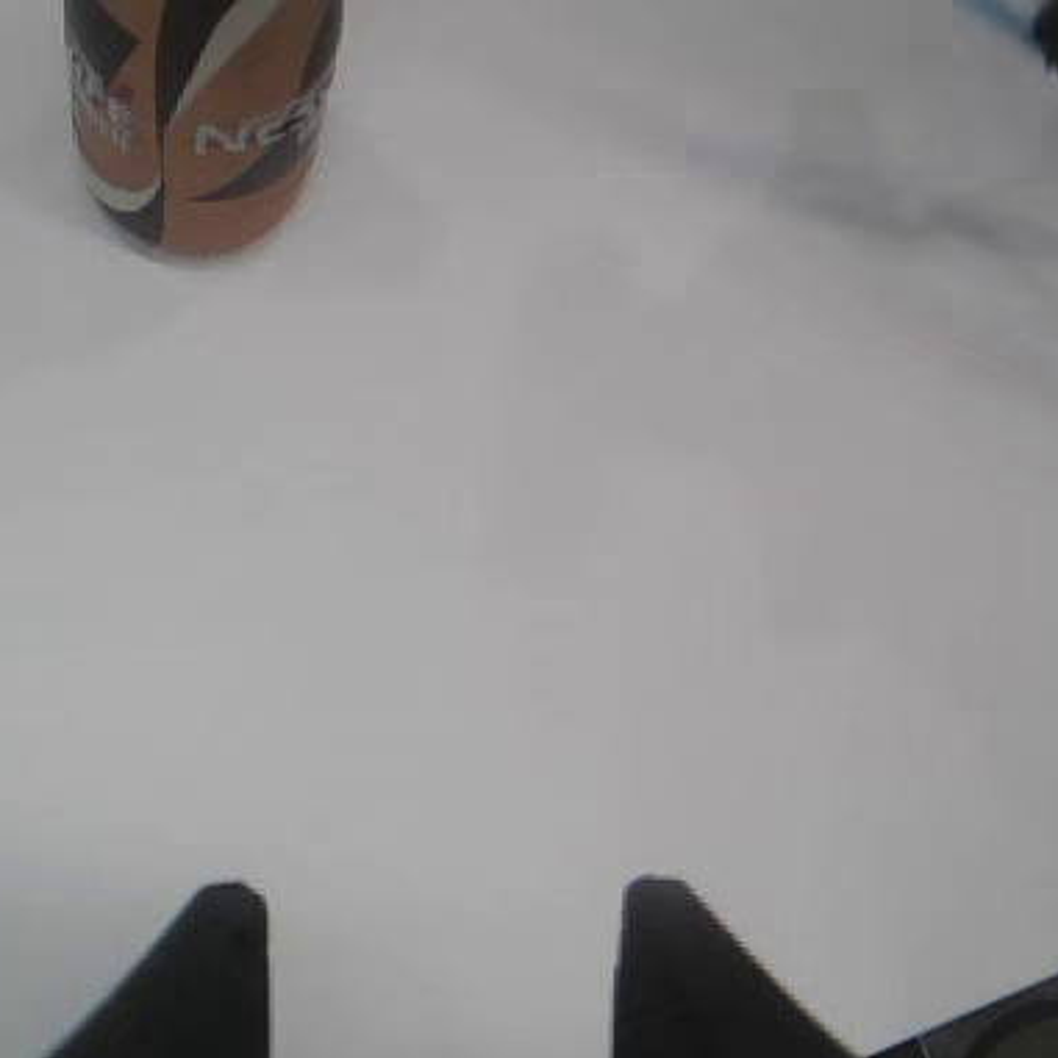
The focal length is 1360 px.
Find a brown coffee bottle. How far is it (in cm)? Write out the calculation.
Pixel: (204, 118)
Opposite edges: (73, 129), (320, 129)
Apparent span = 320 - 73 = 247 px
Real span ~ 5.4 cm
Distance from the camera = focal length * real span / apparent span = 1360 * 5.4 / 247 = 29.7 cm
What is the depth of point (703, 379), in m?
0.369
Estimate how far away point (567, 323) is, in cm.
36.3
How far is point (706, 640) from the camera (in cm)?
35.5
